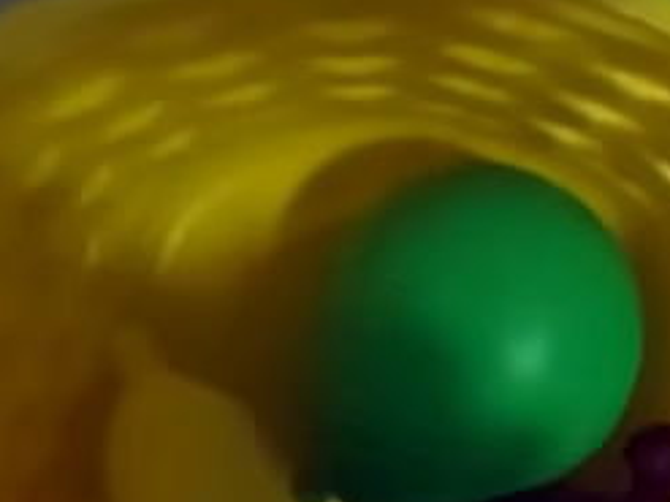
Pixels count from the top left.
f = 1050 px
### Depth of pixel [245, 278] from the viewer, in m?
About 0.234 m.

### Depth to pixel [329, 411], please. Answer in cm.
About 21.9 cm.

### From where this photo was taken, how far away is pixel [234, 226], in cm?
23.0 cm or so.

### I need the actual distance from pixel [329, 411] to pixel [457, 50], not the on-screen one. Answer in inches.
About 3.2 in apart.

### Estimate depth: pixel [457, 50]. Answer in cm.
18.6 cm.

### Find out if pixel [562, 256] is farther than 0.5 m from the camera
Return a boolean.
false

